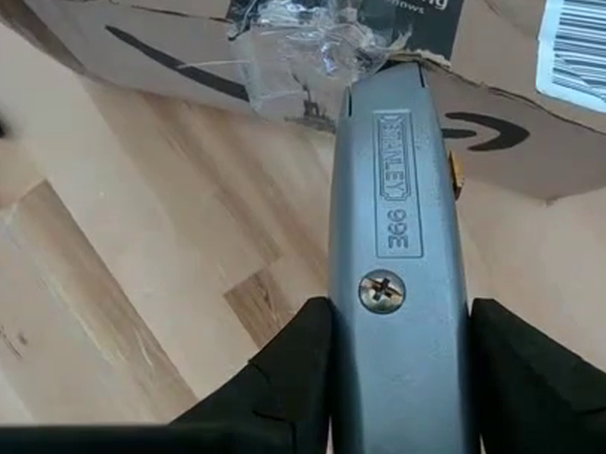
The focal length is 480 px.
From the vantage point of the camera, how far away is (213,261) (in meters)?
0.270

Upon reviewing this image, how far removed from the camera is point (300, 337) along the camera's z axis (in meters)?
0.084

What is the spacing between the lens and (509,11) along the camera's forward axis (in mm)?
140

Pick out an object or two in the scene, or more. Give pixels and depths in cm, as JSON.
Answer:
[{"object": "grey utility knife", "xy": [393, 267], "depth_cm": 9.6}]

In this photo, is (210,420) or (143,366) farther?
(143,366)

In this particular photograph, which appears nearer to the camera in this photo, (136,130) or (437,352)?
(437,352)

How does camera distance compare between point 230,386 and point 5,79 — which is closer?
point 230,386

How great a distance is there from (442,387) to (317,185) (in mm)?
188

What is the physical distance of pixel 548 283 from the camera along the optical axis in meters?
0.249

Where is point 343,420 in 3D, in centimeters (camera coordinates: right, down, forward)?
(0.7, 3.3, 8.2)

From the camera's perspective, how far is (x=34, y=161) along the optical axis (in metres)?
0.280

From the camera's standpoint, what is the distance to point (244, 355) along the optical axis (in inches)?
10.63

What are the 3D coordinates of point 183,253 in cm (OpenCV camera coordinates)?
(-6.4, 1.5, 27.2)

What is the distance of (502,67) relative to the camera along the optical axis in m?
0.138

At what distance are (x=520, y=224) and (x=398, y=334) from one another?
0.191m

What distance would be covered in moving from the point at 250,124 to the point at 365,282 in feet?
0.612

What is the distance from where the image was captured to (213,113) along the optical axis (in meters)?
0.268

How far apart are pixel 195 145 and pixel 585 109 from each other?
0.635 ft
